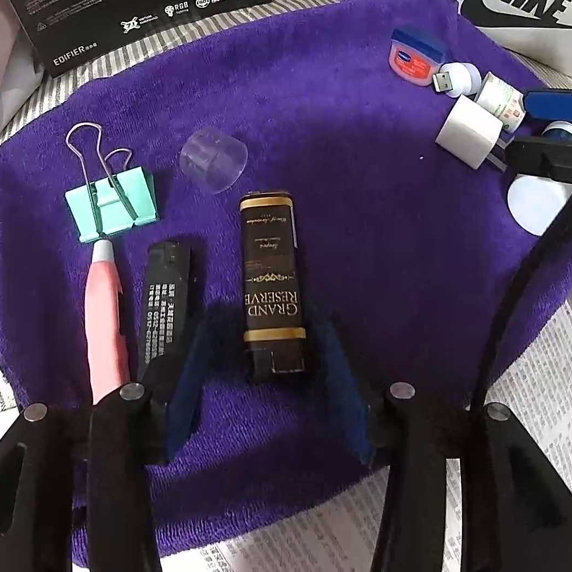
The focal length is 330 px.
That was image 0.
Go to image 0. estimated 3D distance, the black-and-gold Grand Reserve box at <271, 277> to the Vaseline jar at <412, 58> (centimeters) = 16
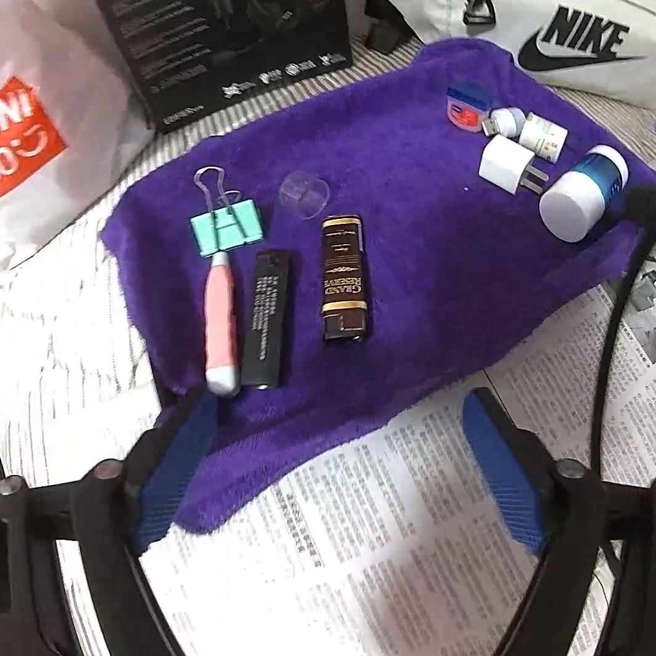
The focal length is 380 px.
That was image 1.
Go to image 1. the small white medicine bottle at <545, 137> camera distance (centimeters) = 22
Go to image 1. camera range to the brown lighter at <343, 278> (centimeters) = 20
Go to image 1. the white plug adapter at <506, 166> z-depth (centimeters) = 21
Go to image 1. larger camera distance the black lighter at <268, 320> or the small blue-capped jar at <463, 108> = small blue-capped jar
